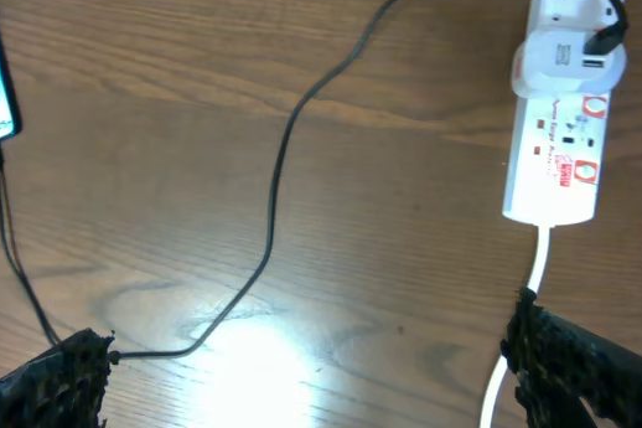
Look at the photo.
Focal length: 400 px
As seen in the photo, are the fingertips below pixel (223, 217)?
Yes
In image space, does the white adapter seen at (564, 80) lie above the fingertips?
Yes
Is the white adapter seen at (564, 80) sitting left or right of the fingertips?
Right
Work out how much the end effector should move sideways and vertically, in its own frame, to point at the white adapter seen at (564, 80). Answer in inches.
Right by 8.0 inches and up by 1.2 inches
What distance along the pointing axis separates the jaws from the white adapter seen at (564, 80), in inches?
9.5 inches
